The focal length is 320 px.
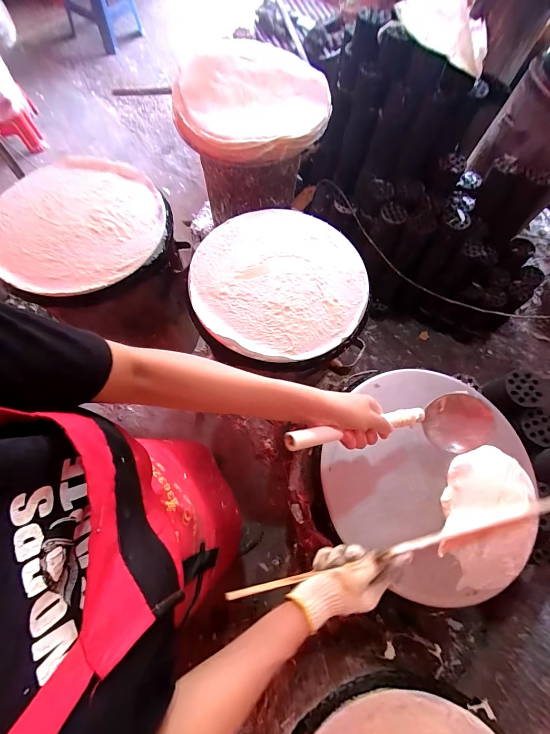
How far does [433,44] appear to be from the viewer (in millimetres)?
964

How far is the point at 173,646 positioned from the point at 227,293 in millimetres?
555

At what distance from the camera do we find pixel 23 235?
2.242 ft

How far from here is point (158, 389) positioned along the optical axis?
0.363 m

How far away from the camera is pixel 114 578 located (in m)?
0.261

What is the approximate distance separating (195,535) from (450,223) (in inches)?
51.76

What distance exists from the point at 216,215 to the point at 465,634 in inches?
69.18

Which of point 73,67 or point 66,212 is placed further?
point 73,67

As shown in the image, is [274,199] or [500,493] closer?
[500,493]

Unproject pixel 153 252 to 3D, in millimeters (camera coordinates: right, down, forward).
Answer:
(-262, -246, 693)

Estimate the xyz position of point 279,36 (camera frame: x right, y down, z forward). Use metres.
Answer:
(0.021, -1.579, 1.543)

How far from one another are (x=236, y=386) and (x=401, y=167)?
1.547 m

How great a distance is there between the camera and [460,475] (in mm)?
538

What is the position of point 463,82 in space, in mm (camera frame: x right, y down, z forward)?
(615, -928, 1055)

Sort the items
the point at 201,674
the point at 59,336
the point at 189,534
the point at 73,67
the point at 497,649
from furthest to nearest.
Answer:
the point at 73,67 > the point at 497,649 > the point at 189,534 > the point at 201,674 > the point at 59,336

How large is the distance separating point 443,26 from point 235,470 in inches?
65.14

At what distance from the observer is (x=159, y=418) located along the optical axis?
4.737 ft

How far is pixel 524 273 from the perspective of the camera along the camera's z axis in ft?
4.817

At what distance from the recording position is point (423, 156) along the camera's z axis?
136.3 cm

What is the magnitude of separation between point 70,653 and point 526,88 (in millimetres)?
1869

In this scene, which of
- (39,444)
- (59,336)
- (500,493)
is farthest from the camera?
(500,493)

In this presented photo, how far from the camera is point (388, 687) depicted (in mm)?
466

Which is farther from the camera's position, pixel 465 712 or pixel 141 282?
pixel 141 282
